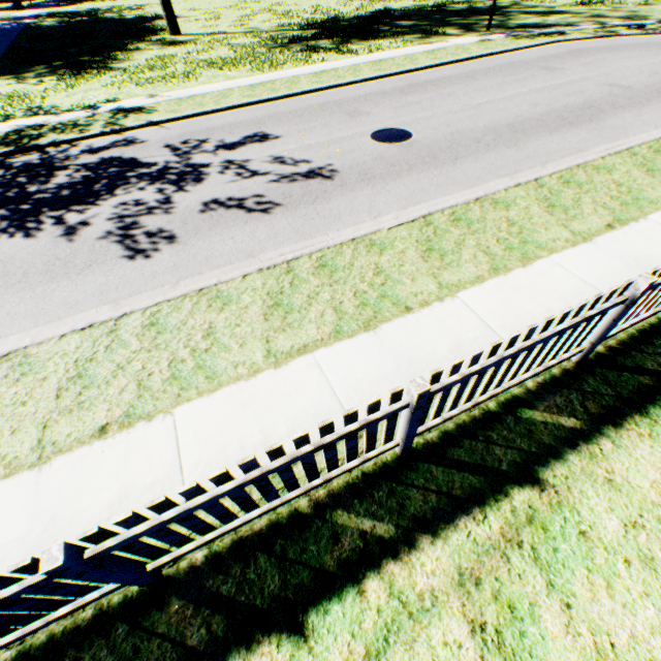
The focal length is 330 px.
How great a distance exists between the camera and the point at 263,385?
3.96m

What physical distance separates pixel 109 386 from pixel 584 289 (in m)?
6.45

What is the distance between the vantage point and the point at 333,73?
13125mm

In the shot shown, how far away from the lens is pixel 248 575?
2.84 meters

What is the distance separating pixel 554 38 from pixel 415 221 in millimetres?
16441

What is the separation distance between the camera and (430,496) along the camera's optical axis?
124 inches

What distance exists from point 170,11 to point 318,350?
28.9 metres

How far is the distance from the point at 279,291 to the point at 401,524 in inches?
134

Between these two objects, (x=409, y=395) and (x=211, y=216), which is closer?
(x=409, y=395)

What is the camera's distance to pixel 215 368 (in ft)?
13.6

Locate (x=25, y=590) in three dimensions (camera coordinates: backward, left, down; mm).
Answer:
(-2006, 1852, 1576)

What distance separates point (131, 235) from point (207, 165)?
3.11 meters

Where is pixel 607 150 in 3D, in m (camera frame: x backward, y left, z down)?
(-7.66, -6.43, -4.18)

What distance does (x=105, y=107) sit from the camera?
1197 centimetres

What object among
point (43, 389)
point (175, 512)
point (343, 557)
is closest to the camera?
point (175, 512)

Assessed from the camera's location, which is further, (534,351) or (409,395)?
(534,351)

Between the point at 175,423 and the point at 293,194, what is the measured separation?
5360mm

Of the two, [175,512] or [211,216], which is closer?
[175,512]

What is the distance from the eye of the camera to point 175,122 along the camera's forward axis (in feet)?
35.4

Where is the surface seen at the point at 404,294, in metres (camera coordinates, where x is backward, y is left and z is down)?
(-4.80, -1.07, -0.52)

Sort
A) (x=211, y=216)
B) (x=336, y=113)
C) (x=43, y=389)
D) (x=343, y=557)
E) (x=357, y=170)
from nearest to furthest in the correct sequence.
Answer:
(x=343, y=557) < (x=43, y=389) < (x=211, y=216) < (x=357, y=170) < (x=336, y=113)

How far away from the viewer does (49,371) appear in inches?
169

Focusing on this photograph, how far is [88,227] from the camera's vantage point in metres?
6.77
